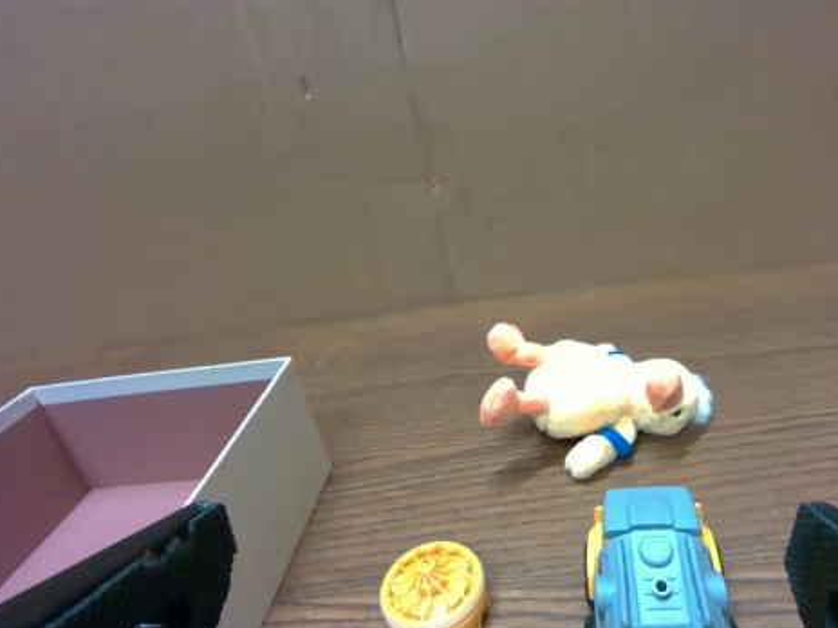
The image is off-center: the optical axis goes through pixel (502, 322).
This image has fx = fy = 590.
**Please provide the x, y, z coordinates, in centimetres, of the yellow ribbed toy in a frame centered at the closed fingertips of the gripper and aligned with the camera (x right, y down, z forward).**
(-3.3, 9.7, 18.6)

